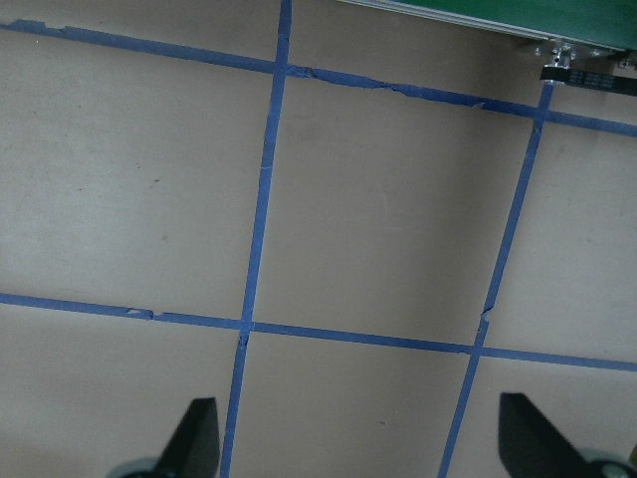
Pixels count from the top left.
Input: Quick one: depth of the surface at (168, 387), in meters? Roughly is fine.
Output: Somewhere near 0.47 m.
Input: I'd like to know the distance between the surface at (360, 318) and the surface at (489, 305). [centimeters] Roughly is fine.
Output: Straight line: 13 cm.
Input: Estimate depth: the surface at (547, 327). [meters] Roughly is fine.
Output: 0.48 m or so.
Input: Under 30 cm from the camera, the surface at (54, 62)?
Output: no
